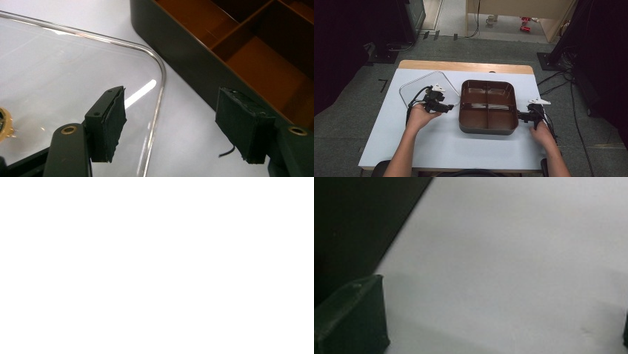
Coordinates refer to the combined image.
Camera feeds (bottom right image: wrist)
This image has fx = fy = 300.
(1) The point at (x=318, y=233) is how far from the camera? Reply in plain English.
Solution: Relative to the camera, the point at (x=318, y=233) sits at a depth of 11.7 cm.
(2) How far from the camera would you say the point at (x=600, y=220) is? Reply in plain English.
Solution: In this image, the depth of the point at (x=600, y=220) is roughly 16.4 cm.
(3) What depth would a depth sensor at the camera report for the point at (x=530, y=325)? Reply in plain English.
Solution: From where the picture was taken, the point at (x=530, y=325) is about 13.9 cm away.
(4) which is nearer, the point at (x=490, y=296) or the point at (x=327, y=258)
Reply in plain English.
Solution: Of the point at (x=490, y=296) and the point at (x=327, y=258), the one in front from the camera's view is the point at (x=327, y=258).
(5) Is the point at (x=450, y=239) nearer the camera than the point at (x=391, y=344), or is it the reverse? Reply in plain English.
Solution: The point at (x=450, y=239) and the point at (x=391, y=344) differ in depth, and the closer of them is the point at (x=391, y=344).
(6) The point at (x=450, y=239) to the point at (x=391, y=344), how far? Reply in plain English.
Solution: Measured point to point, the point at (x=450, y=239) and the point at (x=391, y=344) are 6.3 cm apart.
